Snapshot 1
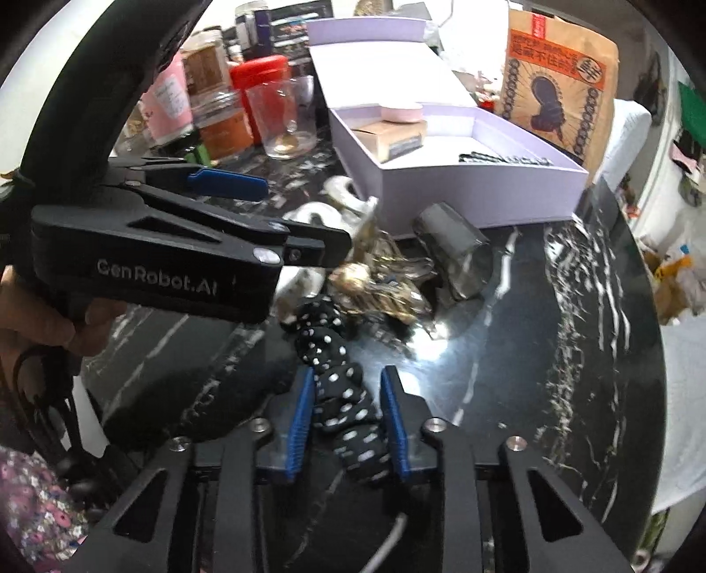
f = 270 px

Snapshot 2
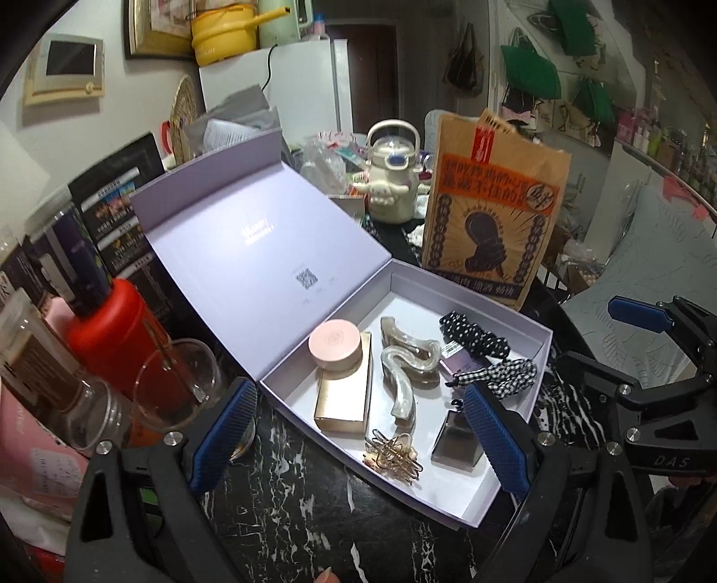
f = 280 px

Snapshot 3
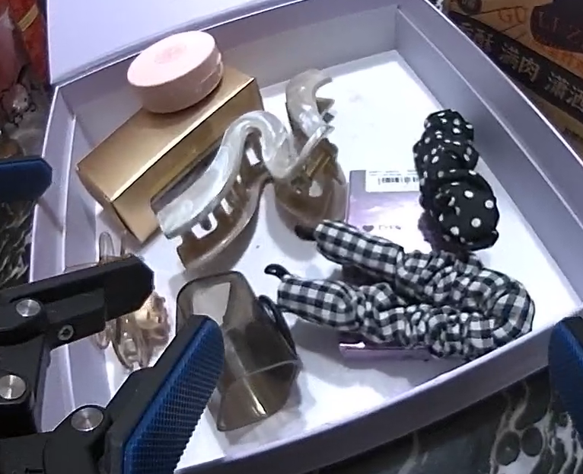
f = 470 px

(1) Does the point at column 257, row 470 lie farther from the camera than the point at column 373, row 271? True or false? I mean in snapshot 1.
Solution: False.
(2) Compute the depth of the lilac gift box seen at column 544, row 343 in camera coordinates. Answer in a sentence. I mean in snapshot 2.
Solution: From the look of it, the lilac gift box seen at column 544, row 343 is 261 millimetres from the camera.
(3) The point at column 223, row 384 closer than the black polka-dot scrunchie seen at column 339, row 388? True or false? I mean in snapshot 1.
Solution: False.
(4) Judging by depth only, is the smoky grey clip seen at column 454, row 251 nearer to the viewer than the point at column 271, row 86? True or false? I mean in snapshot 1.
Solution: True.
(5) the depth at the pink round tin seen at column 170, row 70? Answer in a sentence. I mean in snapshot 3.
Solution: Along the camera's viewing axis, the pink round tin seen at column 170, row 70 is 217 millimetres out.
